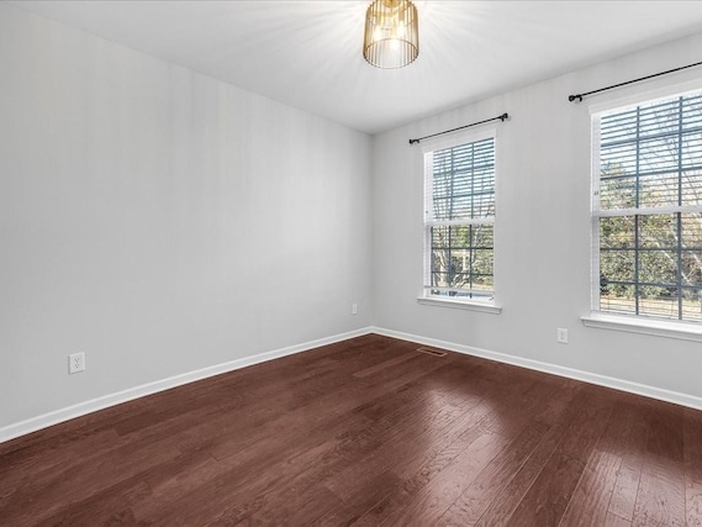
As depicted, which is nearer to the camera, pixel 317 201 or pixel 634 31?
pixel 634 31

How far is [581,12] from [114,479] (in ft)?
12.2

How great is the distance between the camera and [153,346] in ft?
9.20

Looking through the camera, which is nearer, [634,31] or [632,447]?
[632,447]

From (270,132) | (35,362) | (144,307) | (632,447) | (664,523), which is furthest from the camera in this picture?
(270,132)

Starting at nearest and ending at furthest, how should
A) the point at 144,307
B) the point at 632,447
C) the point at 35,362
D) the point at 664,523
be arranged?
the point at 664,523 < the point at 632,447 < the point at 35,362 < the point at 144,307

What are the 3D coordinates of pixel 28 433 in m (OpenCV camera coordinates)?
(-1.95, 1.03, 2.22)

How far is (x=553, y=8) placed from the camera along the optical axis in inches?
83.8

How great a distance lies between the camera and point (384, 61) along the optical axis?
92.3 inches

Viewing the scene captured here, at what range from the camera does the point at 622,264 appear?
273 centimetres

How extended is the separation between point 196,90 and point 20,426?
8.70 feet

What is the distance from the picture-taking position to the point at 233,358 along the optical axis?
330 cm

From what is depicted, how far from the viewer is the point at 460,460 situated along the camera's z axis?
5.98ft

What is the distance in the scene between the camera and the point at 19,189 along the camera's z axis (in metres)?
2.22

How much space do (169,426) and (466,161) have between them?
351 cm

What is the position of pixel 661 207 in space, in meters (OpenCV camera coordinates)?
(2.31, -0.41, 2.53)

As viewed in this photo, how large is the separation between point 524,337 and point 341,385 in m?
1.76

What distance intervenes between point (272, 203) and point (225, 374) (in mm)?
1669

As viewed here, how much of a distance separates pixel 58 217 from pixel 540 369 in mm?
3879

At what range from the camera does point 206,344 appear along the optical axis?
10.2ft

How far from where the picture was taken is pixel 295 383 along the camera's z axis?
116 inches

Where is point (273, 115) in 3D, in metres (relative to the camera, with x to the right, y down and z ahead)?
(-0.76, -1.47, 3.54)
